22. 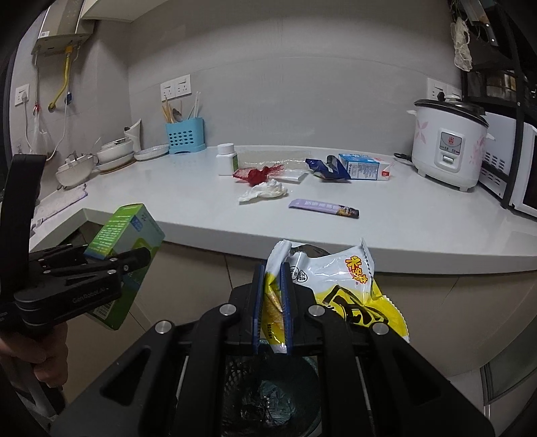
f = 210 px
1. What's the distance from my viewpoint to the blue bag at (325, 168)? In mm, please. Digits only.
387
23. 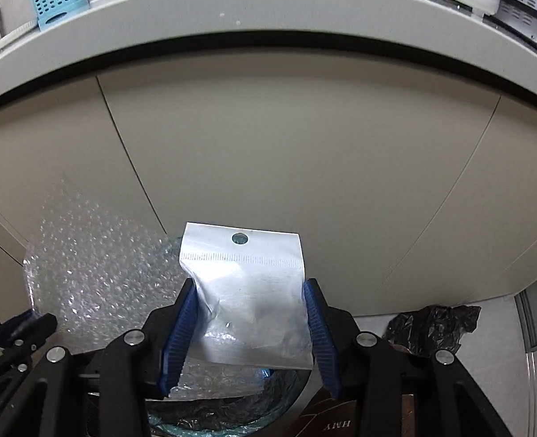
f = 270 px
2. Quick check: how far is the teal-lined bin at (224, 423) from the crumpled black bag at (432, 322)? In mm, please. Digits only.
638
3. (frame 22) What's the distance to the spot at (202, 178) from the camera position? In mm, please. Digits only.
445
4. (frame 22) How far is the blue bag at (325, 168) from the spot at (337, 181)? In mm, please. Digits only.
39
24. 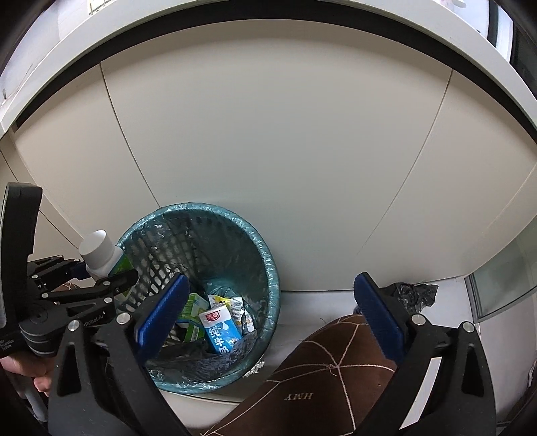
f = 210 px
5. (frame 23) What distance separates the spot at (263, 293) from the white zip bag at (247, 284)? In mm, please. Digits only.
8
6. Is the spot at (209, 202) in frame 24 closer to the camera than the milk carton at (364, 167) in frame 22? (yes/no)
yes
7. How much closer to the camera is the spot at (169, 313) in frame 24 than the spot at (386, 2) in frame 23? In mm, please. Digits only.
46
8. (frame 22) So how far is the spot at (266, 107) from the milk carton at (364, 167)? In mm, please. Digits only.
446
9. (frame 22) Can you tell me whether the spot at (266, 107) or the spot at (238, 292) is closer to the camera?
spot at (238, 292)
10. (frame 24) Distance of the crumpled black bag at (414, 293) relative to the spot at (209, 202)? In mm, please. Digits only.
683
